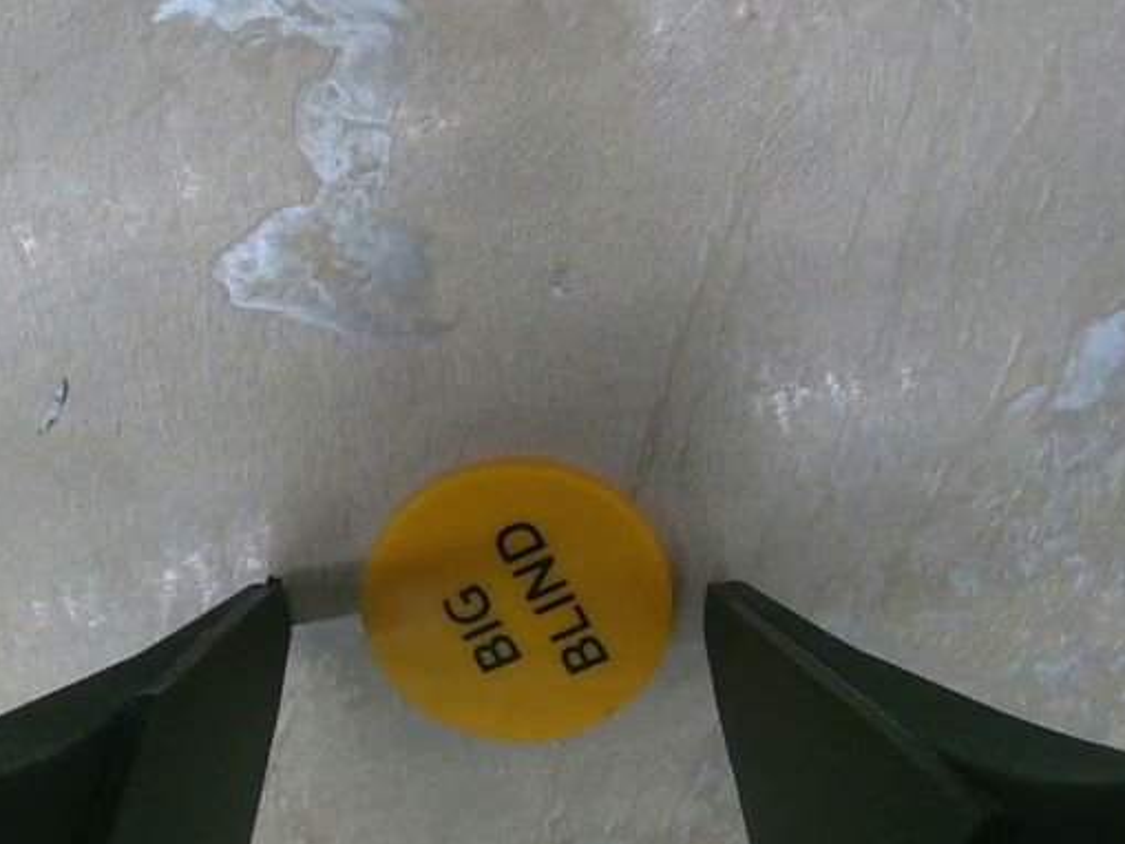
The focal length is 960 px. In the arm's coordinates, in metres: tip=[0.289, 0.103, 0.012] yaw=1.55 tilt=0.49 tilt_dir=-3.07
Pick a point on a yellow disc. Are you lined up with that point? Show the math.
Yellow disc: pixel (518, 571)
Spot straight below the gripper: (497, 589)
Error right in the picture ≈ 0.003 m
Error up in the picture ≈ 0.003 m
Picture right, in the arm's axes = (cos(yaw), sin(yaw)) = (cos(1.55), sin(1.55)) = (0.021, 1.000)
Picture up, in the arm's axes = (-sin(yaw), cos(yaw)) = (-1.000, 0.021)
Move = error right * picture right + error up * picture up = 0.003 * (0.021, 1.000) + 0.003 * (-1.000, 0.021) = (-0.003, 0.003) m
Goal = tip + move = (0.289, 0.103) + (-0.003, 0.003) = (0.286, 0.106) m
Length of the move = sqrt((-0.003)^2 + 0.003^2) = 0.004 m
Lined up (within 0.02 m)? 0.004 < 0.02, so yes
